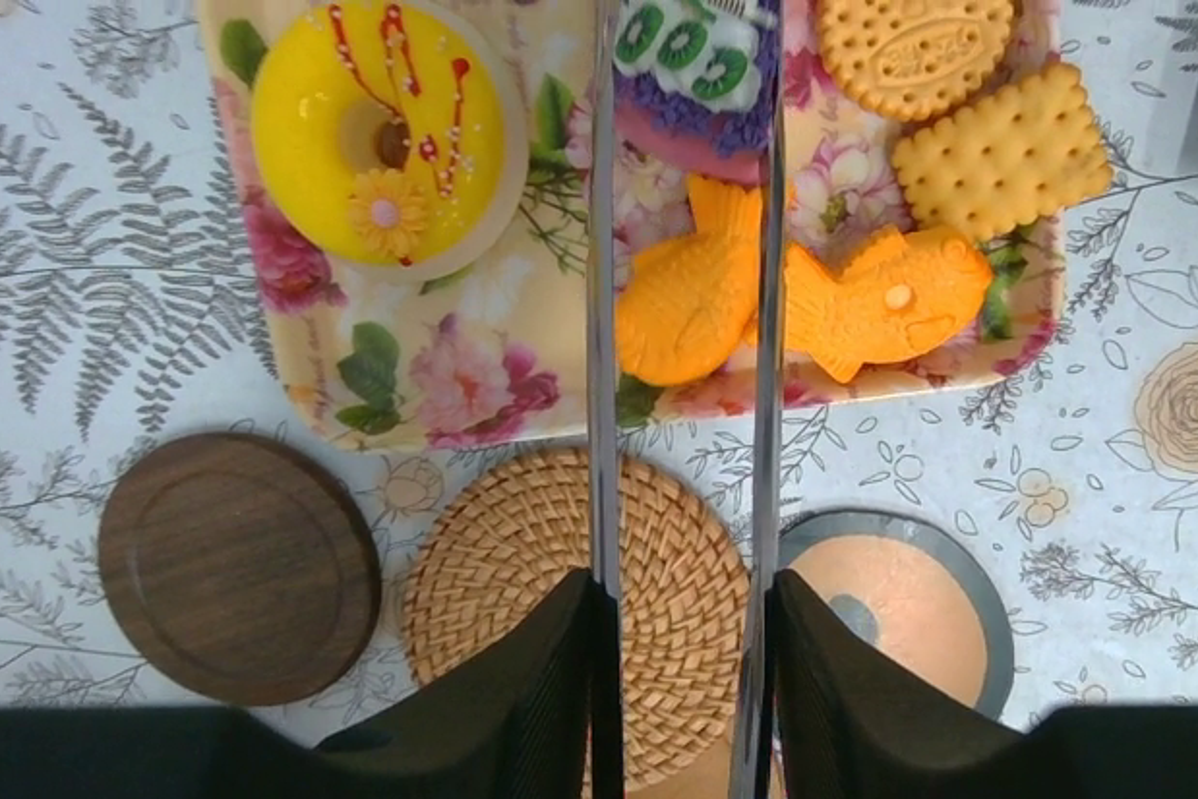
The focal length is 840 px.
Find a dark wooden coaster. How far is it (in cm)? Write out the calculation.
Position in the image: (237, 556)
Opposite edges: (101, 569), (378, 569)
Span in the image = 378 - 101 = 277 px
True span: about 8.9 cm
Distance from the camera = focal length * true span / span in the image = 840 * 8.9 / 277 = 27.0 cm
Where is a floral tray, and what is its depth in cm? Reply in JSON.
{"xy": [426, 366], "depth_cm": 24.1}
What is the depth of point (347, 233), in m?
0.202
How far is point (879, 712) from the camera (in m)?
0.081
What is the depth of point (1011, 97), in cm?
19.7
